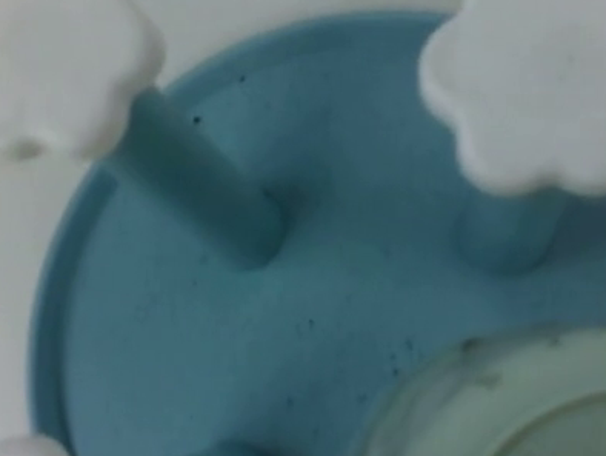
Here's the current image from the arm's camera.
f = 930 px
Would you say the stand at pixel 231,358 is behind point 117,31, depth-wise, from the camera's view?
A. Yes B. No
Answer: A.
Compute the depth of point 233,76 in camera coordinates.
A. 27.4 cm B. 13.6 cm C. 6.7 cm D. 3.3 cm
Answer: A.
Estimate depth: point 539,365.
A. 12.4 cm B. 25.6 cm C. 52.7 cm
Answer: A.
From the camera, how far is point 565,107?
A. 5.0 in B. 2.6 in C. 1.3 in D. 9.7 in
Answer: A.
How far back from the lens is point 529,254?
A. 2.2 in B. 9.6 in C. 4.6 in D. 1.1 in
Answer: B.
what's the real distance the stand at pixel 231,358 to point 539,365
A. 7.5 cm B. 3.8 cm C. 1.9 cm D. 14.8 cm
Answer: D.
